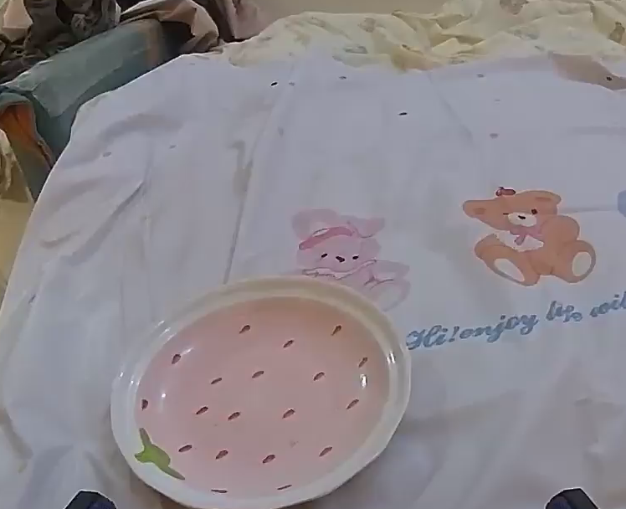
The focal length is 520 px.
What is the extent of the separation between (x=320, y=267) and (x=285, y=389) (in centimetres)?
13.3

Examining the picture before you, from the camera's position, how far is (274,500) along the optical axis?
0.835ft

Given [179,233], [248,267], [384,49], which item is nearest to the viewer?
[248,267]

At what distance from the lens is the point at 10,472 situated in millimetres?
282

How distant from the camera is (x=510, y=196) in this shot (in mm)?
476

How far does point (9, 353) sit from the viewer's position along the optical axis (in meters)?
0.376

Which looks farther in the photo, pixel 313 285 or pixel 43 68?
pixel 43 68

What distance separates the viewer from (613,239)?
399 mm

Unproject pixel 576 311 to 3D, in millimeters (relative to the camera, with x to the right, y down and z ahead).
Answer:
(193, 36, 344)

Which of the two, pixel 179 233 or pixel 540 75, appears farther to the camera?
pixel 540 75

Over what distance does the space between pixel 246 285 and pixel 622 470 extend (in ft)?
0.983

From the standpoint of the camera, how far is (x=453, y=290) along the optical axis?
0.392 meters

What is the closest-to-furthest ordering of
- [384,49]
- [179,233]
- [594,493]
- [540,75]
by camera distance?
[594,493]
[179,233]
[540,75]
[384,49]

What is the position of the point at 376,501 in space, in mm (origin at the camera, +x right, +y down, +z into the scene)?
(35, 135, 258)

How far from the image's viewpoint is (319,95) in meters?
0.743

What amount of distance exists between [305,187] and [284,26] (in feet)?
2.106

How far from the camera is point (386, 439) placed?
0.275 m

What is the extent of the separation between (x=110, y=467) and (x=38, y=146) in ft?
1.465

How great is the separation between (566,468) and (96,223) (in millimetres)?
505

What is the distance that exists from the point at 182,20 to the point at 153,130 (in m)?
0.431

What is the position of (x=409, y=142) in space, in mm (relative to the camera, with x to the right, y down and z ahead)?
(113, -136, 603)

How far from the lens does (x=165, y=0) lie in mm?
981

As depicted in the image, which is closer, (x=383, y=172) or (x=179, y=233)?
(x=179, y=233)
